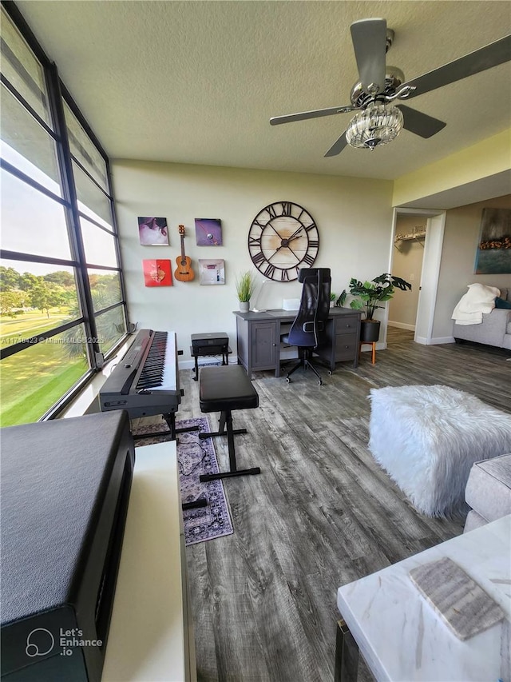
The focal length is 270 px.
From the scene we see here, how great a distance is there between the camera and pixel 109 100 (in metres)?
2.06

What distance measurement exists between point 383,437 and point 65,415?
1.87 meters

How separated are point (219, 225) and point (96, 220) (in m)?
1.47

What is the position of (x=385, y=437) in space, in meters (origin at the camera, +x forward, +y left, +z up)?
(1.75, -0.85, -0.63)

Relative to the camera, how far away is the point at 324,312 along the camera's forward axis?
3.12 metres

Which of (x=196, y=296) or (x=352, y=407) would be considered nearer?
(x=352, y=407)

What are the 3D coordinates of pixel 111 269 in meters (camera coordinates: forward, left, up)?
(2.77, 1.49, 0.74)

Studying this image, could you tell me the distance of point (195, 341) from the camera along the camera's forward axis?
3178mm

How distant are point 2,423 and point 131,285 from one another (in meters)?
2.56

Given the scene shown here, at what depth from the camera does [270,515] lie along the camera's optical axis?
57.3 inches

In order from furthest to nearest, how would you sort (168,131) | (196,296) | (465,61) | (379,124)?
(196,296)
(168,131)
(379,124)
(465,61)

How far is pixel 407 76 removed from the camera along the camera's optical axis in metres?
1.91

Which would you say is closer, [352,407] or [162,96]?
[162,96]

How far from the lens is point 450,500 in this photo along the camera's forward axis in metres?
1.44

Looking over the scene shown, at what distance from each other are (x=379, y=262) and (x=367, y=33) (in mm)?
3305

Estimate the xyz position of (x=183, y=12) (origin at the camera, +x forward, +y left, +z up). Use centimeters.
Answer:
(142, 38, 174)

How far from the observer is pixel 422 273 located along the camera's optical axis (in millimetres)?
4773

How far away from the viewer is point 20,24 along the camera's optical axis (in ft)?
4.70

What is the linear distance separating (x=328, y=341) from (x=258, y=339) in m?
0.98

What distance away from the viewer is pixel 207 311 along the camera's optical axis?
12.0 feet

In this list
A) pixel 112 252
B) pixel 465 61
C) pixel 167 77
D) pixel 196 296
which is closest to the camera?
pixel 465 61

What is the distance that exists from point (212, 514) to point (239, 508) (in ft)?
0.50

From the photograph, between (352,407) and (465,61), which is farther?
(352,407)
